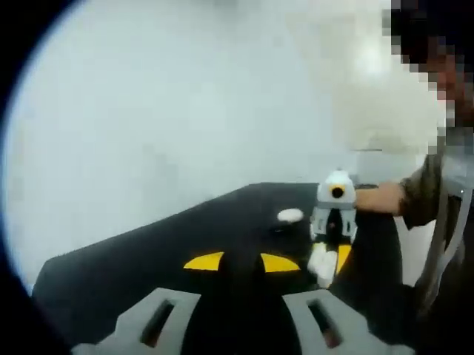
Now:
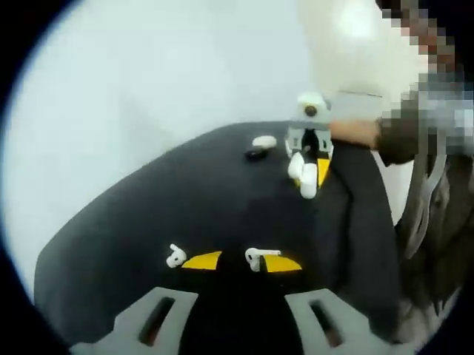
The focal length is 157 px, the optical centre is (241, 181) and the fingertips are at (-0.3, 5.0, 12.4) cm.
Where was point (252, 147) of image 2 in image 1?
[278, 222]
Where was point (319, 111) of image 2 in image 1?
[345, 191]
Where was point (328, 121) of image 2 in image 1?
[354, 200]
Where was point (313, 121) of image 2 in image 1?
[339, 202]
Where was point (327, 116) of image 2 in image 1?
[353, 195]
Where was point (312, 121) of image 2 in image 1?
[338, 202]
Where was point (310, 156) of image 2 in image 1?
[332, 242]
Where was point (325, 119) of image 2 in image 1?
[351, 199]
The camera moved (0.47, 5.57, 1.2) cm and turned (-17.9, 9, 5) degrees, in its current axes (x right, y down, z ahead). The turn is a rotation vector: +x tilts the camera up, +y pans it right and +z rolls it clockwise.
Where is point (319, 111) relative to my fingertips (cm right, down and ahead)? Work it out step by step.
Match in image 1: (345, 191)
Lens distortion: too large to triangulate
Depth ≈ 24.5 cm
Right of the camera ≈ 14.5 cm
Down from the camera ≈ -13.1 cm
From the fingertips = (right, down, depth) − fingertips = (14.5, -13.1, 24.5) − (-0.3, 5.0, 12.4) = (14.8, -18.1, 12.1) cm
Is that point where the fingertips would close? no
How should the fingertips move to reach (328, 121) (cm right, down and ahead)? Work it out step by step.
Match in image 1: (354, 200)
Lens distortion: too large to triangulate
Depth ≈ 25.3 cm
Right of the camera ≈ 16.7 cm
Down from the camera ≈ -11.5 cm
From the fingertips = (right, down, depth) − fingertips = (16.7, -11.5, 25.3) − (-0.3, 5.0, 12.4) = (17.0, -16.5, 12.9) cm
Is that point where the fingertips would close? no
